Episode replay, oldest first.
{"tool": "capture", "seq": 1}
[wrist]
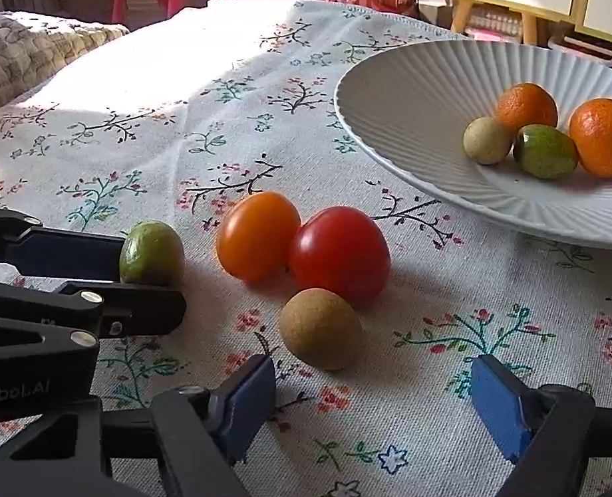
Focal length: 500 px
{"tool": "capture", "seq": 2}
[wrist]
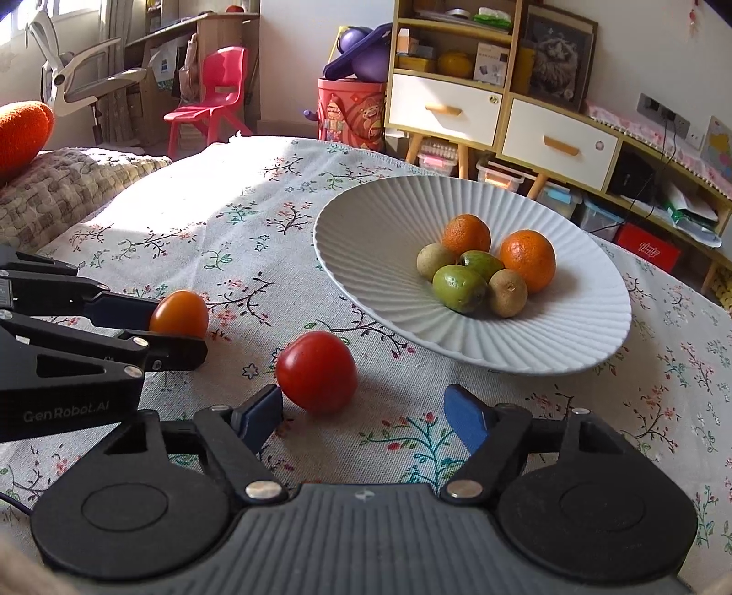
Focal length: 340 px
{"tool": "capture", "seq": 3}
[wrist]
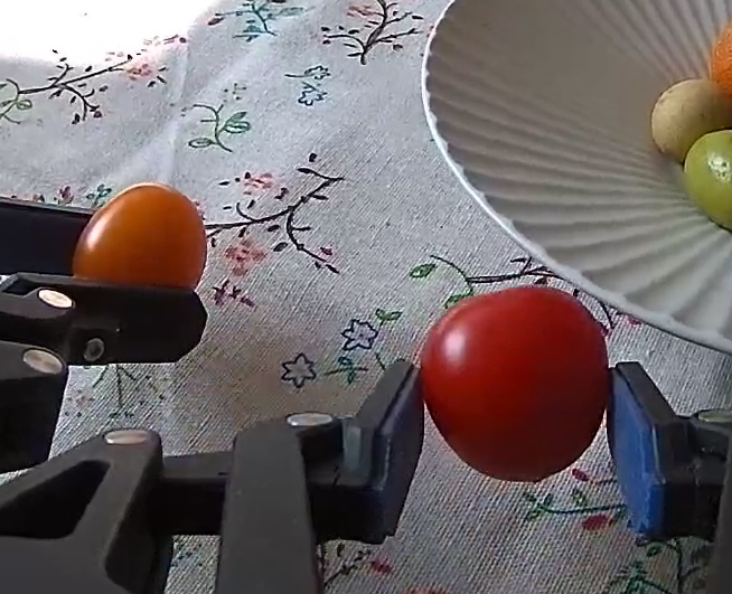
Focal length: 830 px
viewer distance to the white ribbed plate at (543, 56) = 25 cm
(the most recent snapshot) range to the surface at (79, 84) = 31 cm
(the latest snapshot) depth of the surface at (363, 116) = 27 cm
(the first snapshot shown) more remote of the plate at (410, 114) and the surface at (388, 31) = the surface at (388, 31)
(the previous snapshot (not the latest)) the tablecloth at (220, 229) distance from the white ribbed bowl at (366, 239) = 13 cm
